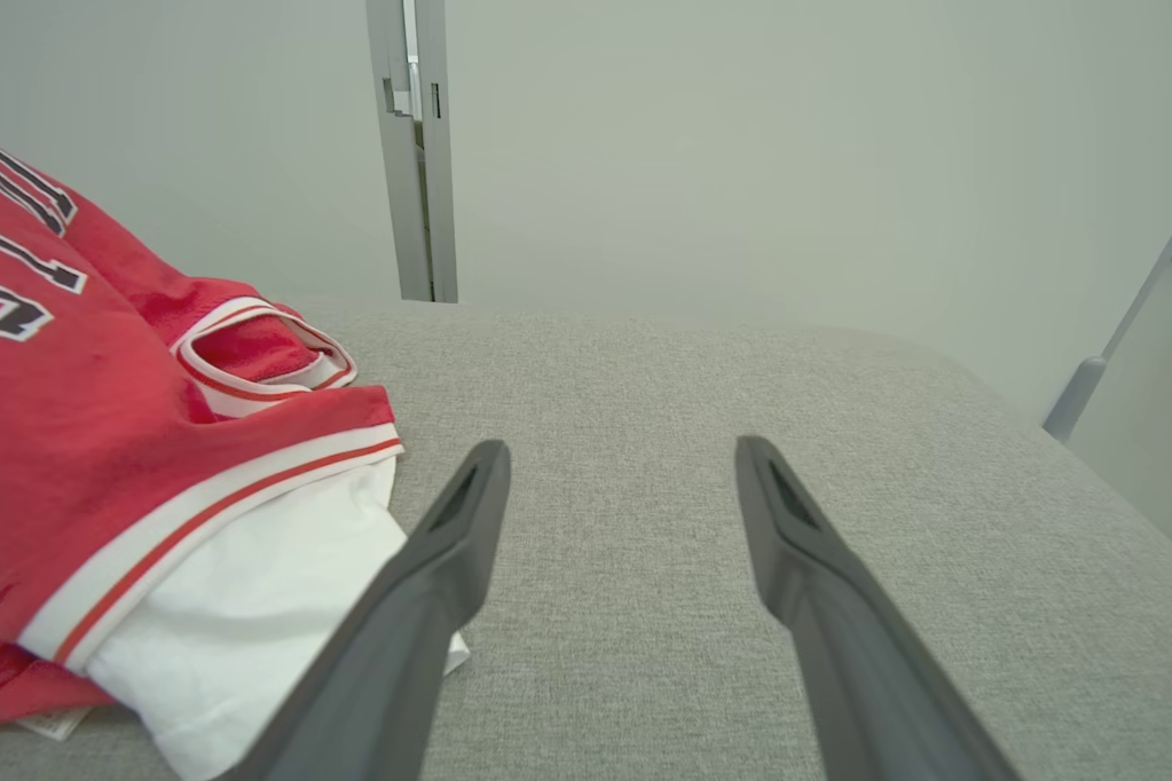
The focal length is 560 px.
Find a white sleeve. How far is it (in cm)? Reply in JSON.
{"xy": [248, 620], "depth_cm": 16.8}
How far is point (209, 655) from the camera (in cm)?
16.0
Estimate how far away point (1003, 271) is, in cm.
76.1
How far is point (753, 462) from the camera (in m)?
0.098
